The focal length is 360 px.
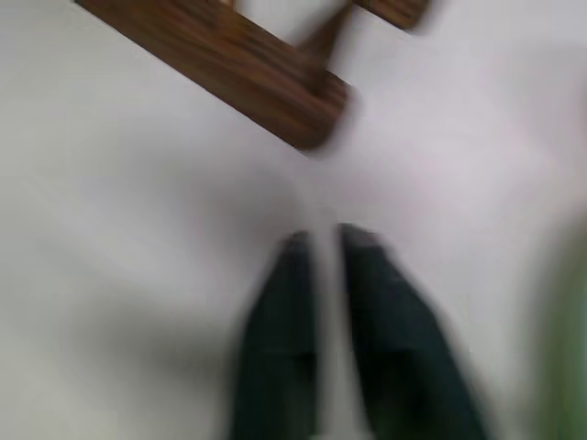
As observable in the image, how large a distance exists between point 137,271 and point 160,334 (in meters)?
0.020

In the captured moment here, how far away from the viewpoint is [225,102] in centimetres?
13.5

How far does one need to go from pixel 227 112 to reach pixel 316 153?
35 mm

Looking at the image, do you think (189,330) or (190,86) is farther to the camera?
(190,86)

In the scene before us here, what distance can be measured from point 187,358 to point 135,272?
2.9 centimetres

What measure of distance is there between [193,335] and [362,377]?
44mm

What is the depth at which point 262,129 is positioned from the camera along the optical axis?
127mm

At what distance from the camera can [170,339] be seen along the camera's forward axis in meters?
0.089

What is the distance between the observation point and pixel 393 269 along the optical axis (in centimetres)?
7.5

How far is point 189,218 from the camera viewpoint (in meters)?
0.109

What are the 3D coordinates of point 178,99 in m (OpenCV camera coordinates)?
(-0.039, -0.043, 0.128)

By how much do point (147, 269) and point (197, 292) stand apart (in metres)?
0.016

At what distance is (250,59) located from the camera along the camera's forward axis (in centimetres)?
12.9

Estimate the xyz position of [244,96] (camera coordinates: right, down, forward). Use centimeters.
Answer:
(-1.6, -4.5, 13.2)

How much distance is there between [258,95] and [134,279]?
76 millimetres

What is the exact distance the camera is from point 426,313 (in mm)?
66

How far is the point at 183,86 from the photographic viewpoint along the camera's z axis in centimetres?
13.1

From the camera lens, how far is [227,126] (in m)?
0.126

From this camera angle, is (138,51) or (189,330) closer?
(189,330)

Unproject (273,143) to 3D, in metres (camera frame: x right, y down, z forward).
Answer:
(-0.005, -0.026, 0.125)
